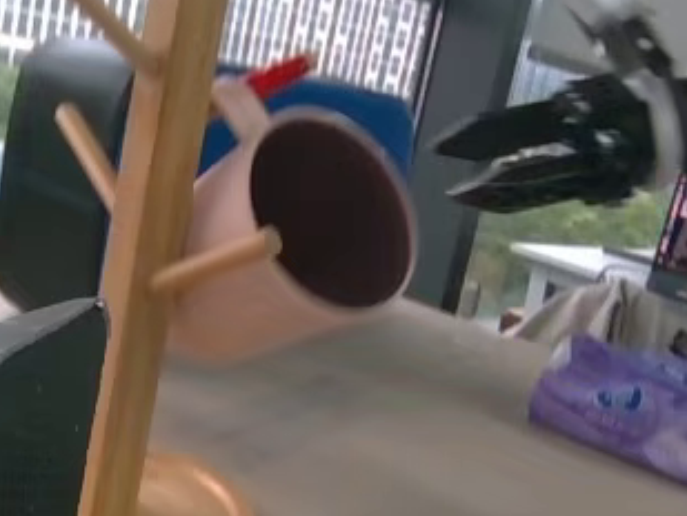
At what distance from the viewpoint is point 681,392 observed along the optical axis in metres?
0.547

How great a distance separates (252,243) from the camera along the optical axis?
0.897 feet

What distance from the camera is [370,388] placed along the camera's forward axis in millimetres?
590

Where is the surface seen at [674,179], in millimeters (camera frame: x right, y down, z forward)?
(178, -42, 473)

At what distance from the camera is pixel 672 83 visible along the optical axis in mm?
459

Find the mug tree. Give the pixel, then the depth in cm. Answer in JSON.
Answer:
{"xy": [158, 183], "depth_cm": 28.9}

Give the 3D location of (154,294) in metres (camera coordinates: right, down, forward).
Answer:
(-0.064, 0.012, 0.295)

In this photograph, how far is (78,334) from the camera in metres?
0.091

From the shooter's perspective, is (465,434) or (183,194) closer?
(183,194)

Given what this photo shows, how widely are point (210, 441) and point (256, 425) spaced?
0.039 metres

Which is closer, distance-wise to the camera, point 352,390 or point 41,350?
point 41,350

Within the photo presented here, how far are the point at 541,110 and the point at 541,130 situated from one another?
0.035ft

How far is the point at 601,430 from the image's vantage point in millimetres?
541

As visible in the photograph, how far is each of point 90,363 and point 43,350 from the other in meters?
0.015

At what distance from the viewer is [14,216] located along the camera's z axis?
514mm

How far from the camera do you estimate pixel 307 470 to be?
0.435m

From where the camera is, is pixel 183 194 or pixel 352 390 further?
pixel 352 390

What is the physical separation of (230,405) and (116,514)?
17.8 centimetres
